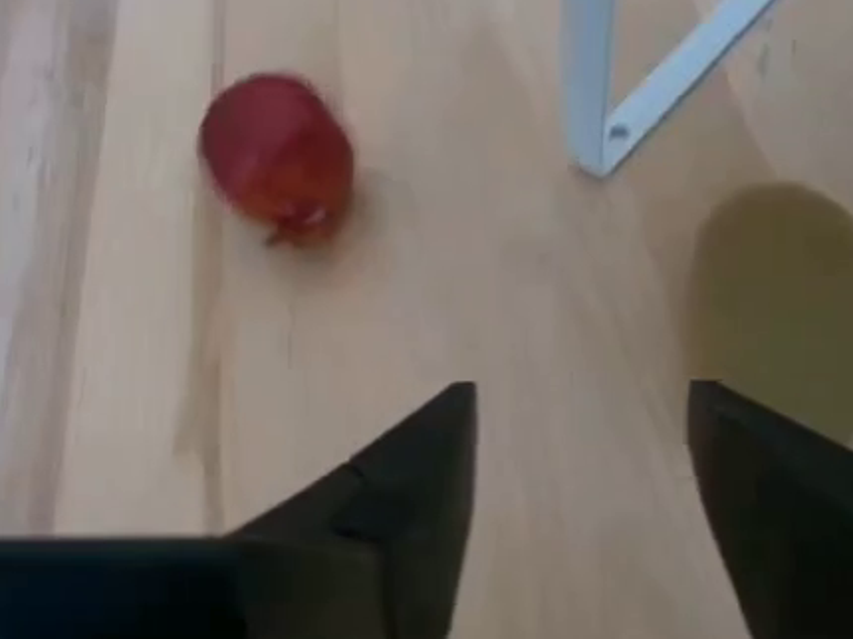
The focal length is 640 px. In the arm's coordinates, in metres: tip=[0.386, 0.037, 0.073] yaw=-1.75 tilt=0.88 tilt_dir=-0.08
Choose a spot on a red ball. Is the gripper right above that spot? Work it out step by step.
Red ball: pixel (278, 151)
Spot straight below the gripper: (588, 496)
Offset right in the image ~ -0.084 m
Offset up in the image ~ 0.089 m
Image right, in the arm's axes = (cos(yaw), sin(yaw)) = (cos(-1.75), sin(-1.75)) = (-0.178, -0.984)
Image up, in the arm's axes = (-sin(yaw), cos(yaw)) = (0.984, -0.178)
Move = offset right * image right + offset up * image up = -0.084 * (-0.178, -0.984) + 0.089 * (0.984, -0.178) = (0.103, 0.067) m
Target = tip + move = (0.386, 0.037) + (0.103, 0.067) = (0.489, 0.104) m
Length of the move = sqrt(0.103**2 + 0.067**2) = 0.123 m
Lined up (within 0.02 m)? 0.123 >= 0.02, so no
